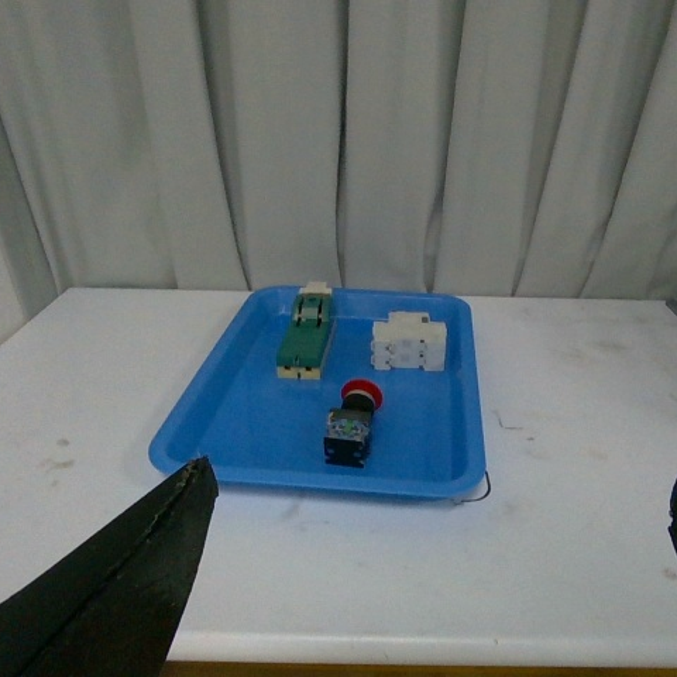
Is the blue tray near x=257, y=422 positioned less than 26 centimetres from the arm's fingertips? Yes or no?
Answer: no
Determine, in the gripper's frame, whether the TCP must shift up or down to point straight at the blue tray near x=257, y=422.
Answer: down
